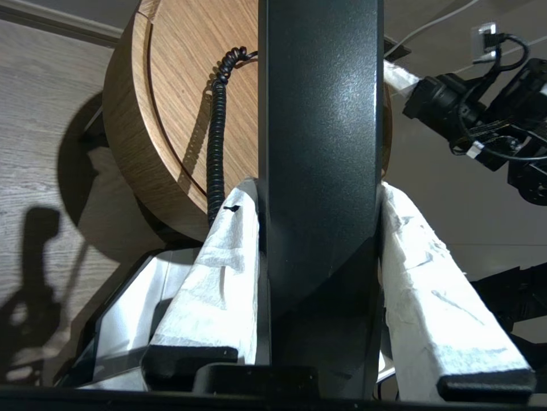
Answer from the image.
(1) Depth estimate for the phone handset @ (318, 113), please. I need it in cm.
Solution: 9.1 centimeters
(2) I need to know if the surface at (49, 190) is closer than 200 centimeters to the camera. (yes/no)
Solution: Yes
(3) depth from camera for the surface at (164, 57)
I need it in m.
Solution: 0.410 meters
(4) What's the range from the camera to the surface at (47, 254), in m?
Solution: 0.827 meters
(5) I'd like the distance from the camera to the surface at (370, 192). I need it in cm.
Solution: 9.3 centimeters
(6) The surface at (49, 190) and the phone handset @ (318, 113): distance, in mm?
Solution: 902 millimeters
